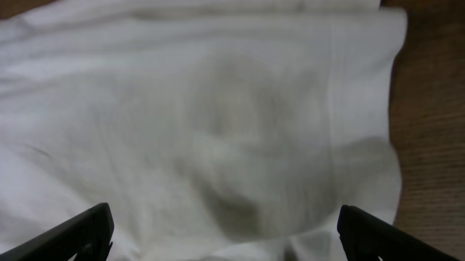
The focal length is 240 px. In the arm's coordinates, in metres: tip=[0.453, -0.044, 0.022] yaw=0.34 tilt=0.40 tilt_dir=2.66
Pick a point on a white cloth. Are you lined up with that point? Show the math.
White cloth: at (200, 119)
Where the gripper would land: (247, 186)
Error right in the picture ≈ -0.026 m
Error up in the picture ≈ 0.035 m
Picture right, in the arm's axes = (cos(yaw), sin(yaw)) = (cos(0.34), sin(0.34)) = (0.943, 0.333)
Picture up, in the arm's axes = (-sin(yaw), cos(yaw)) = (-0.333, 0.943)
Move = error right × picture right + error up × picture up = -0.026 × (0.943, 0.333) + 0.035 × (-0.333, 0.943) = (-0.036, 0.024) m
Goal = tip + move = (0.453, -0.044) + (-0.036, 0.024) = (0.417, -0.020) m
Distance to move = √((-0.036)² + 0.024²) = 0.043 m
Lined up (within 0.02 m)? 0.043 ≥ 0.02, so no
